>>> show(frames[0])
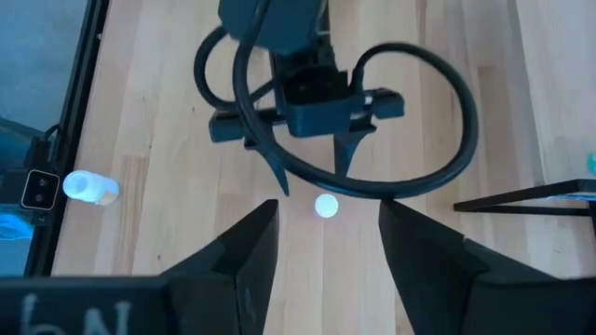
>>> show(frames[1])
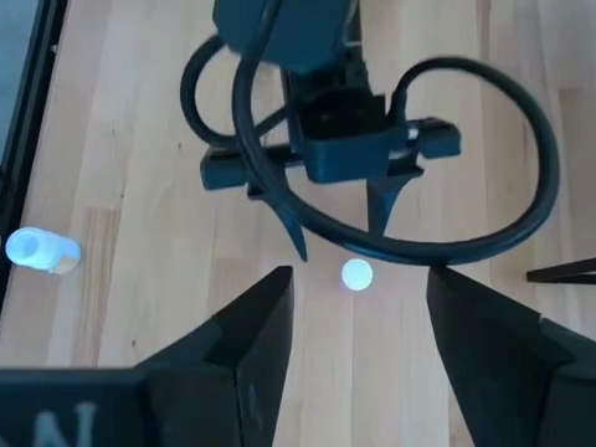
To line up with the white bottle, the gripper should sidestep left.
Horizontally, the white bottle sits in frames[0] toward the left.
